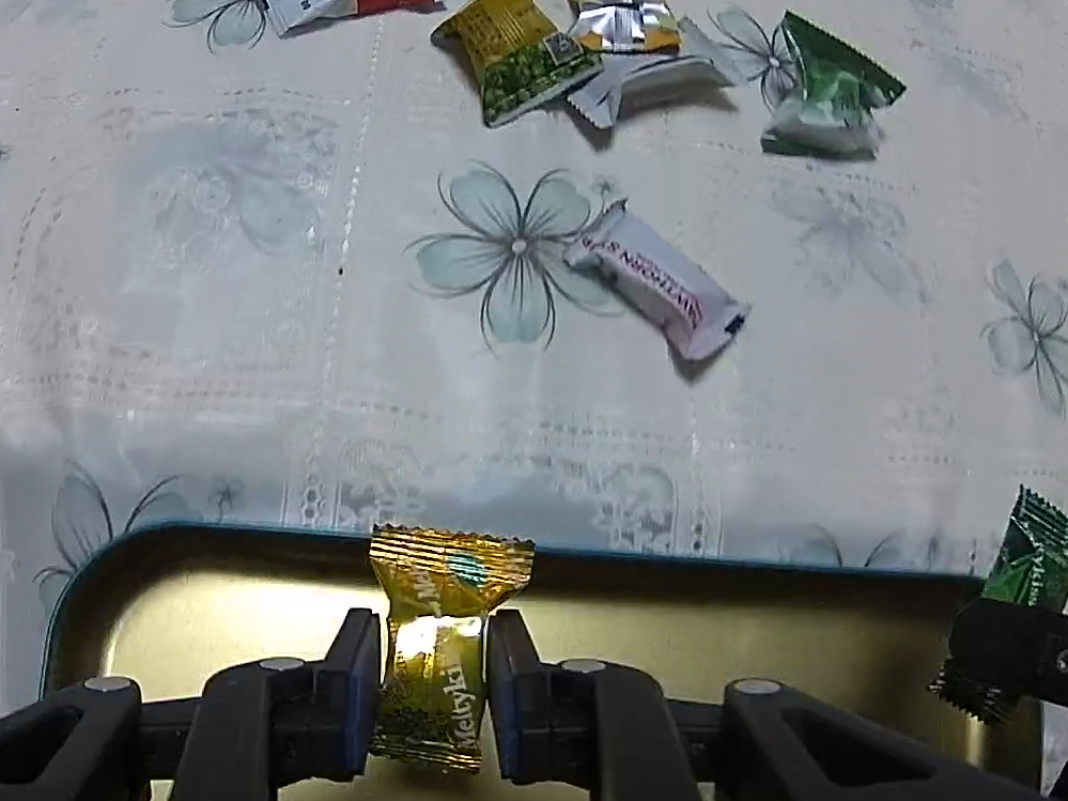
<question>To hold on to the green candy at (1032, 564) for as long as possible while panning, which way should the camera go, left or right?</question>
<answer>Right.</answer>
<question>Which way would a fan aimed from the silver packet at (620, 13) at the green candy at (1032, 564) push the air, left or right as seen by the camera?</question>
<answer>Right.</answer>
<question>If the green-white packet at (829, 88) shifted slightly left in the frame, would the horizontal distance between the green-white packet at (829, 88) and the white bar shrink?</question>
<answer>Yes.</answer>
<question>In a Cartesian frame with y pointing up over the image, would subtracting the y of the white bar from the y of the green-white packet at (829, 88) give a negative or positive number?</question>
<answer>Positive.</answer>
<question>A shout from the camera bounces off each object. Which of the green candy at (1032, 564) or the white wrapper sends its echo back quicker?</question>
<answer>The green candy.</answer>
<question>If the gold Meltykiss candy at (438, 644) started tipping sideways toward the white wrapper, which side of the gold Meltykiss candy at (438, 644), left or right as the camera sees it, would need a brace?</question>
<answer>Right.</answer>
